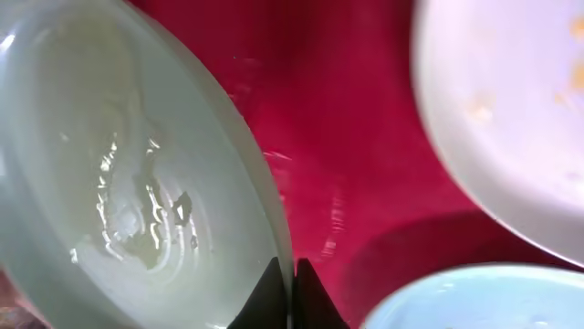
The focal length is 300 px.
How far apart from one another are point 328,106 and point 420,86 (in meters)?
0.055

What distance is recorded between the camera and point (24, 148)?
0.137m

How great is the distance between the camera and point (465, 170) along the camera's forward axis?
127 millimetres

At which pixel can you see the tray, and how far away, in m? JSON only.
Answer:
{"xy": [347, 137], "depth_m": 0.167}

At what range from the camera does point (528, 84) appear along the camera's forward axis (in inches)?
4.57

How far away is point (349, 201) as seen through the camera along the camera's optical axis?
0.179 metres

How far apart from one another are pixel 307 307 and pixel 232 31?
0.169m

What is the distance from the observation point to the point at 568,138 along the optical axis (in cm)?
11.8

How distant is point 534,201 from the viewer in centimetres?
12.5

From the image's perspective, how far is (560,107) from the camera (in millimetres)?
115

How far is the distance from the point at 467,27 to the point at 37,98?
18.0cm

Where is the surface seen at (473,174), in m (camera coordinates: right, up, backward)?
(0.080, -0.005, -0.127)

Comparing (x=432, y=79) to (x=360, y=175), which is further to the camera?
(x=360, y=175)

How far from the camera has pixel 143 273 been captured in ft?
0.447

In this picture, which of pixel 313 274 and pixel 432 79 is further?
pixel 432 79

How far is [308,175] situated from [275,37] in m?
0.084

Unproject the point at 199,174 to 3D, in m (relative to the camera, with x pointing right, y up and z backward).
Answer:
(-0.035, -0.004, -0.116)

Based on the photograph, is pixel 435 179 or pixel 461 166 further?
pixel 435 179
